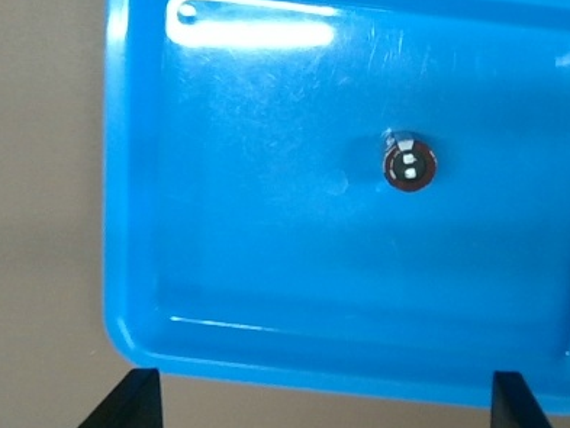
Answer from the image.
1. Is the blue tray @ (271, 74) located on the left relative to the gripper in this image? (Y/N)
Y.
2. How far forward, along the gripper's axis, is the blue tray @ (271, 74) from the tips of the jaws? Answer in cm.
19.2 centimeters.
